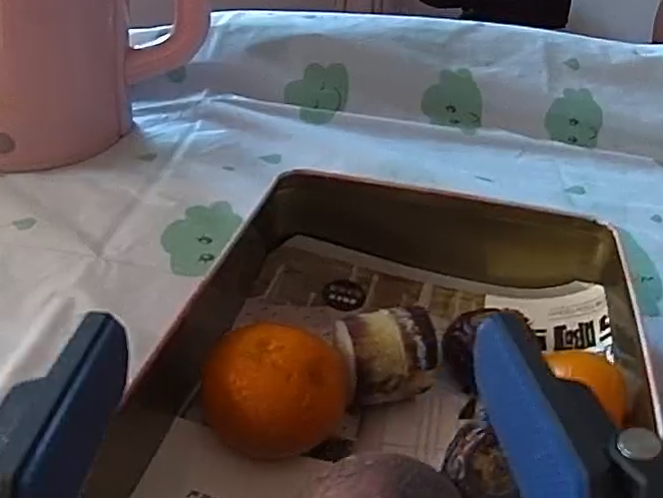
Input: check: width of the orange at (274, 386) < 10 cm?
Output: Yes
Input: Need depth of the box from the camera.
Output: 25.9 cm from the camera.
